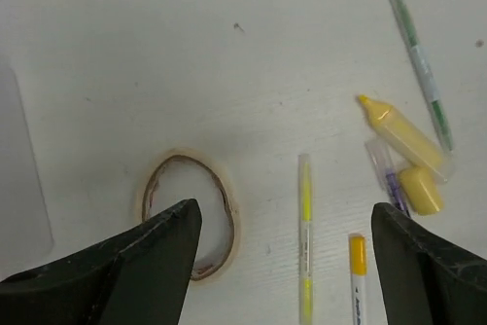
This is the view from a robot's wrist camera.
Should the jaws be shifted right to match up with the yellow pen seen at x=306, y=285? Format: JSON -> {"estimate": true}
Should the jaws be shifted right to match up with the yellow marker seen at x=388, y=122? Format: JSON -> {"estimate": true}
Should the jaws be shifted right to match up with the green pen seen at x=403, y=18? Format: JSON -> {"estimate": true}
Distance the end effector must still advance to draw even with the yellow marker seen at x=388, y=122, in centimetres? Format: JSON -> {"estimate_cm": 14.3}
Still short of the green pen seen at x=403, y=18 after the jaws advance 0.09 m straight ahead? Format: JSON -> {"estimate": true}
